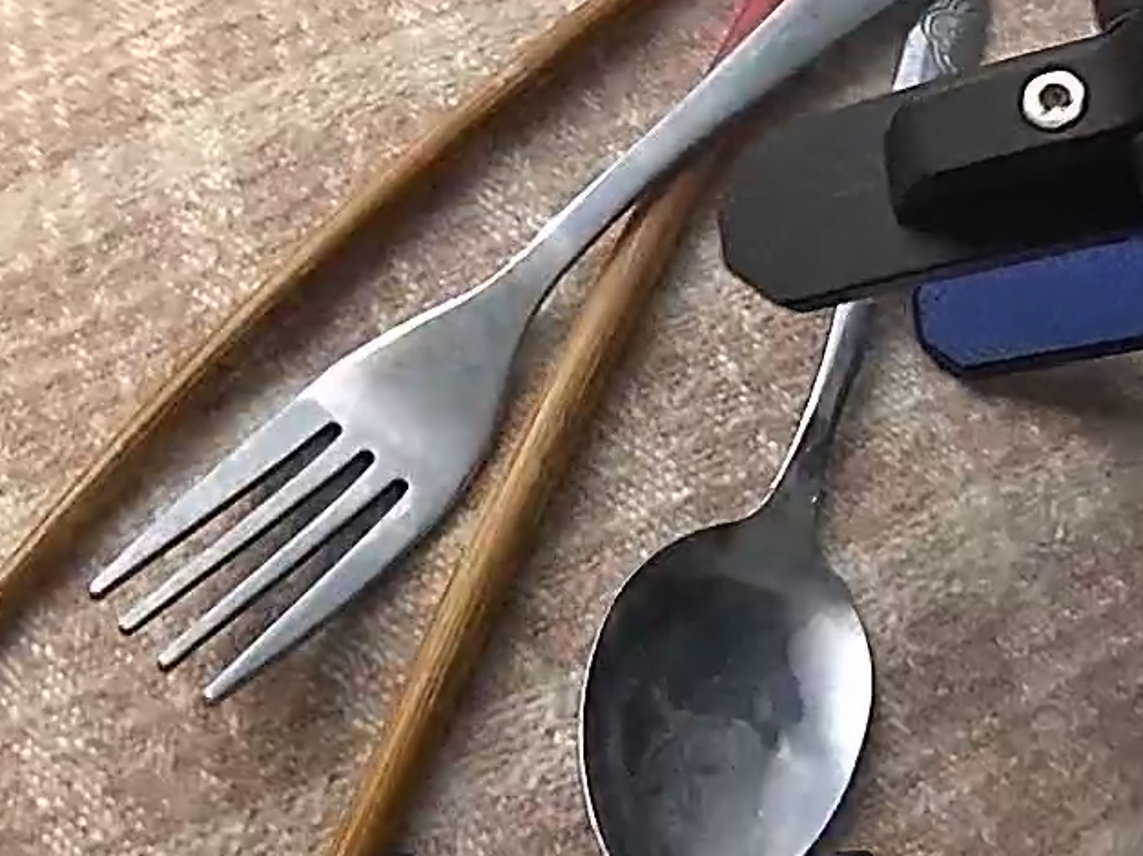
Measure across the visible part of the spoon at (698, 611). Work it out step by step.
True size: about 3.0 cm
Opposite edges: (607, 611), (855, 611)
Apparent size = 855 - 607 = 248 px
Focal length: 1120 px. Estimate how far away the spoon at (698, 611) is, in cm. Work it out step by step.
Depth = focal length * true size / apparent size = 1120 * 3.0 / 248 = 13.5 cm
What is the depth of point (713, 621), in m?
0.133
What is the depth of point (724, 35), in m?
0.157
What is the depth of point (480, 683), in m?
0.130
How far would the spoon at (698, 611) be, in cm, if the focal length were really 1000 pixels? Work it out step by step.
Depth = focal length * true size / apparent size = 1000 * 3.0 / 248 = 12.1 cm
